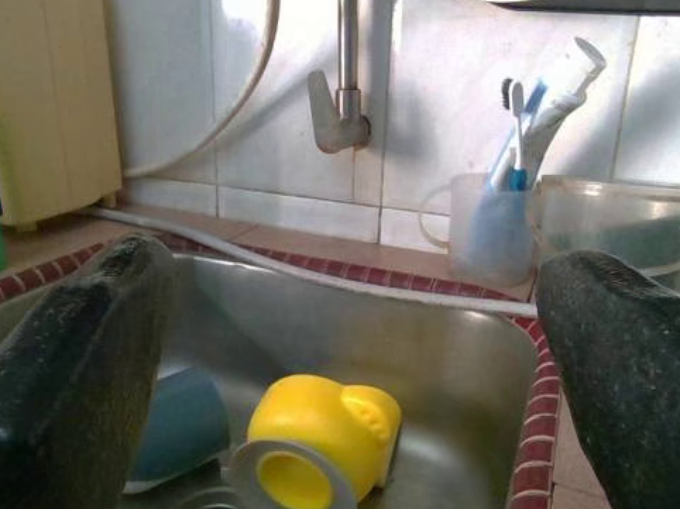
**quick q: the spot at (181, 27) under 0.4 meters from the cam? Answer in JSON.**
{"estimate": false}

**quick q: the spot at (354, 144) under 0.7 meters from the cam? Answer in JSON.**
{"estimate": true}

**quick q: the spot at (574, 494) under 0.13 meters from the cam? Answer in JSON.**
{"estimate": false}

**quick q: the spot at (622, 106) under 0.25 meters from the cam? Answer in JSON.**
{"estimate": false}

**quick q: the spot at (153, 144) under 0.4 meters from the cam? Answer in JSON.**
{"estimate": false}

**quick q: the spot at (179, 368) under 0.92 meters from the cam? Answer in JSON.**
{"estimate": true}

